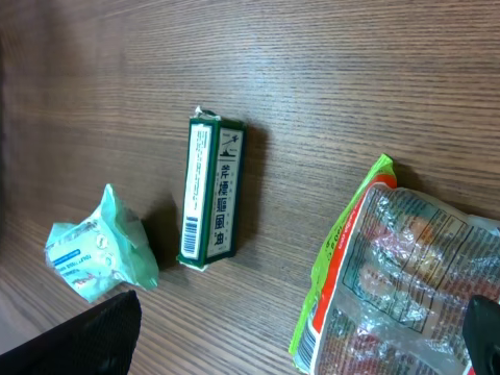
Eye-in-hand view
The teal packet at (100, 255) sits 24.8 cm from the camera.
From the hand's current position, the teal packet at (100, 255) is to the left.
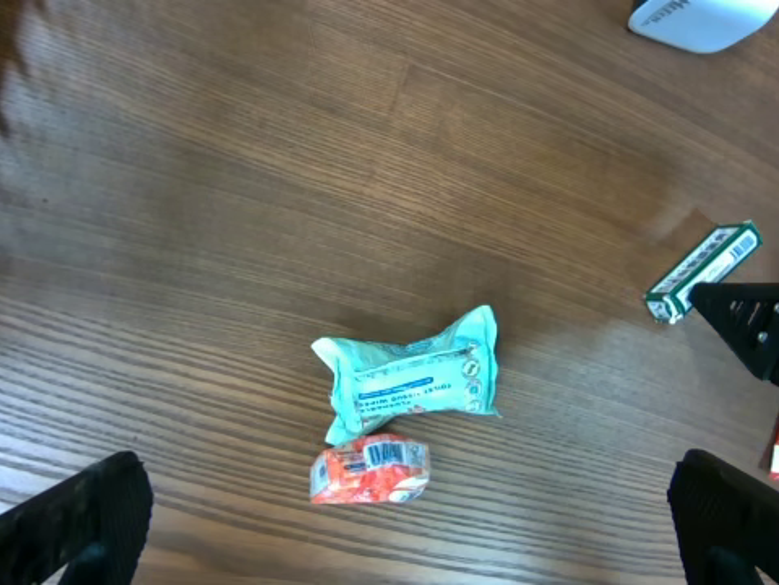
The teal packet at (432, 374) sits 33.6 cm from the camera.
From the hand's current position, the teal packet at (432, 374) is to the right.
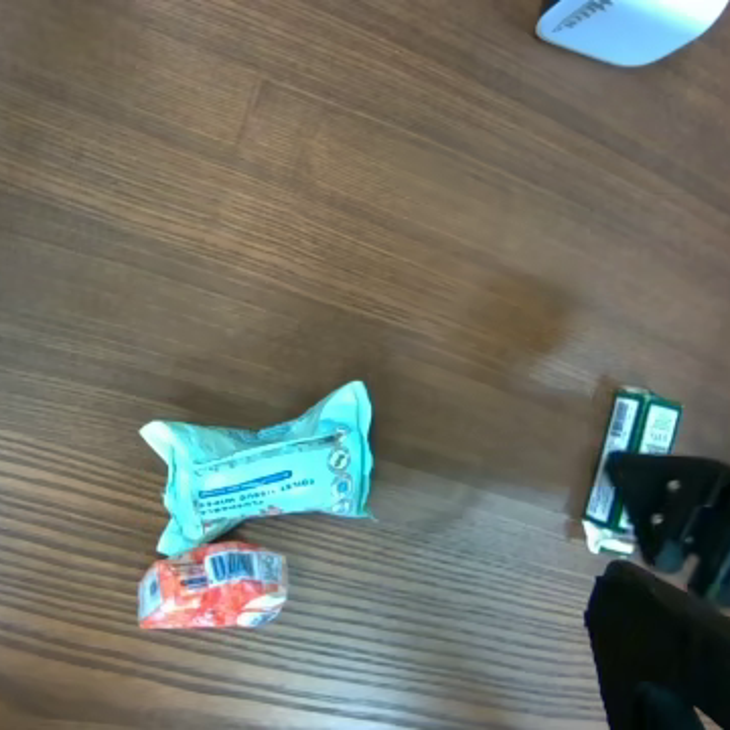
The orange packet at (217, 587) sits 33.0 cm from the camera.
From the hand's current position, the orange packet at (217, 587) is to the left.
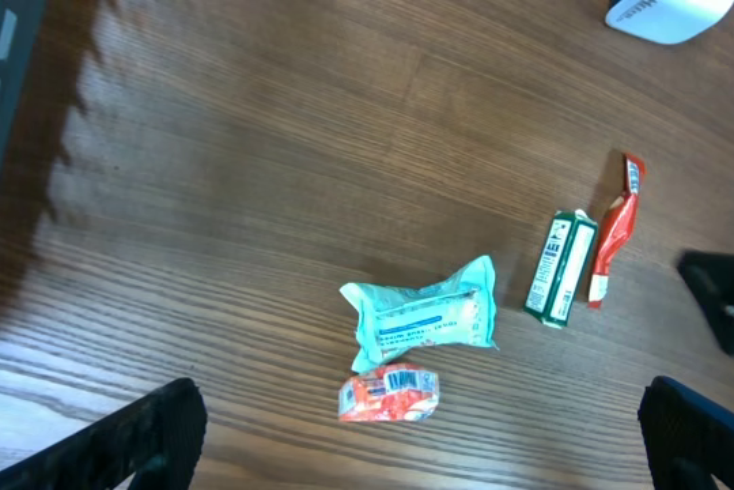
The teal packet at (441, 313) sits 33.6 cm from the camera.
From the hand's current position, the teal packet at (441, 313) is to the right.
